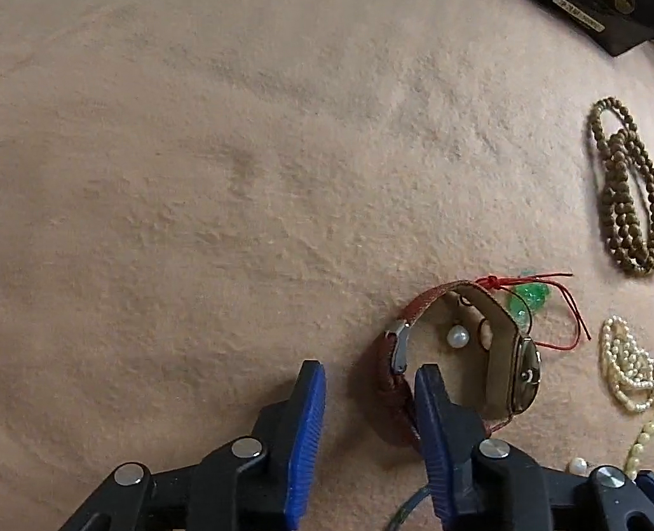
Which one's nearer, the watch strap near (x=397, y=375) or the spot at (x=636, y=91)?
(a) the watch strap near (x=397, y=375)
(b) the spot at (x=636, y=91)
(a) the watch strap near (x=397, y=375)
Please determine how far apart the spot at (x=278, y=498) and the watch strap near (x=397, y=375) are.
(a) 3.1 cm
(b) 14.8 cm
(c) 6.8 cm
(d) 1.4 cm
(c) 6.8 cm
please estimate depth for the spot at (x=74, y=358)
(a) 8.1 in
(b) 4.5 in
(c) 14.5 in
(b) 4.5 in
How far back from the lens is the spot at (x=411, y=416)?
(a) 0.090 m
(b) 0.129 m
(b) 0.129 m
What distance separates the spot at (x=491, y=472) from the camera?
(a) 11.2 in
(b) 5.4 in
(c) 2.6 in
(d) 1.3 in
(c) 2.6 in
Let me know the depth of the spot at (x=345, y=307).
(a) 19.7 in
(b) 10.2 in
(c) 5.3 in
(c) 5.3 in
